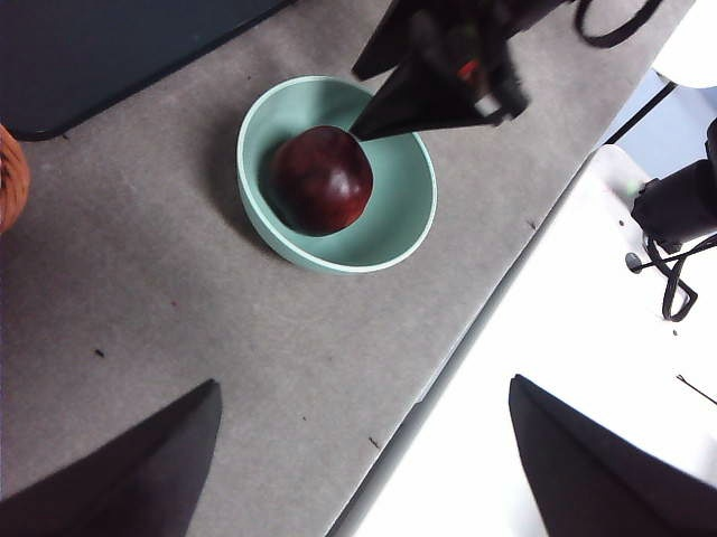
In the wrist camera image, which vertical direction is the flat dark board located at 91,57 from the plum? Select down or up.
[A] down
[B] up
[B]
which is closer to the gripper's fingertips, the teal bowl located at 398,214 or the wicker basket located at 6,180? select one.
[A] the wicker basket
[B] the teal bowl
[A]
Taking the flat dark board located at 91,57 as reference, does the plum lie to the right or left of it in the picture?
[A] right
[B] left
[A]
